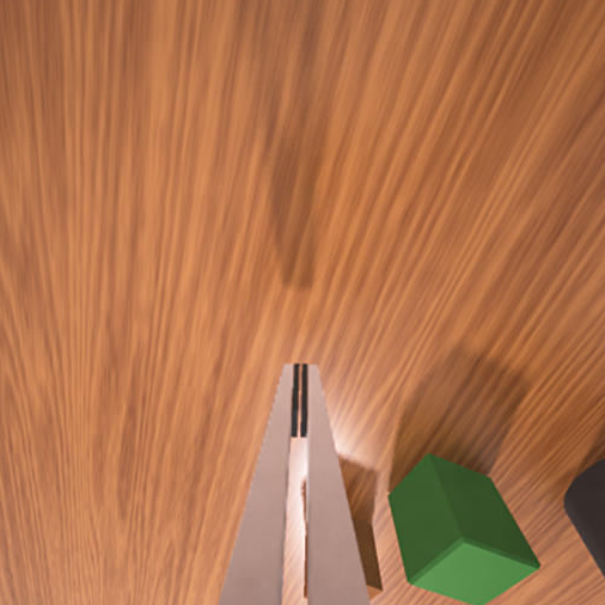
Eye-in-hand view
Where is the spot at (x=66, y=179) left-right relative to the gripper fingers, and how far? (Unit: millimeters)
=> The TCP must translate sideways to align with the spot at (x=66, y=179), by 79 mm left.
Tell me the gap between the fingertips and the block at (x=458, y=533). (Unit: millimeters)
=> Right now, the block at (x=458, y=533) is 83 mm from the gripper tips.
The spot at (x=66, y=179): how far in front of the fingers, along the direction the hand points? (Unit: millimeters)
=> Only counting the approach direction, the spot at (x=66, y=179) is forward of the fingertip plane by 20 mm.
